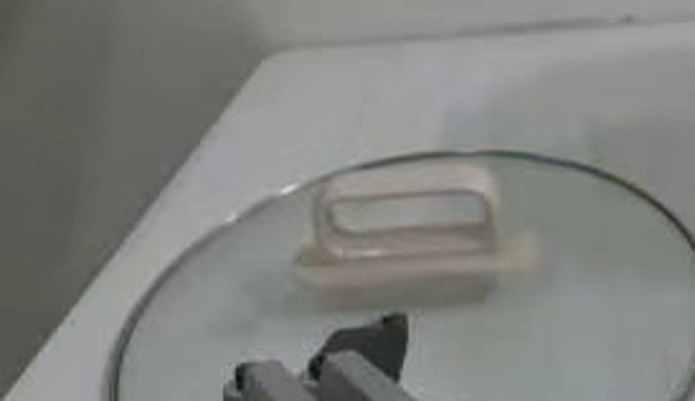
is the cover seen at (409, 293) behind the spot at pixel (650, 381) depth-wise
Yes.
